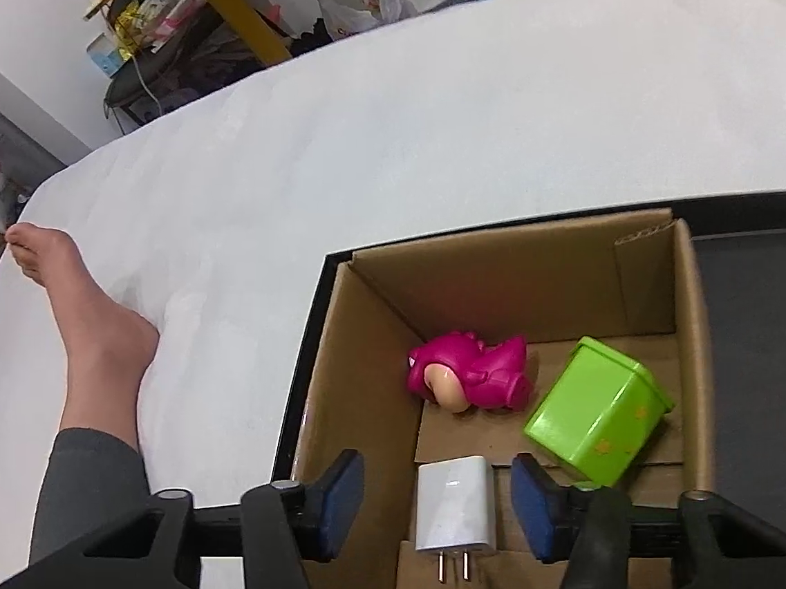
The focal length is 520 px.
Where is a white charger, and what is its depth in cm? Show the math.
Position in the image: (454, 513)
Endpoints: (414, 519), (496, 517)
Apparent size = √((496 - 414)² + (519 - 517)²) = 82 px
Real size ≈ 4.0 cm
Depth = focal length · real size / apparent size = 520 · 4.0 / 82 = 25.4 cm
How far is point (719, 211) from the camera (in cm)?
25.5
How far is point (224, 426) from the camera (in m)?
0.377
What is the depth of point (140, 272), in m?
0.559
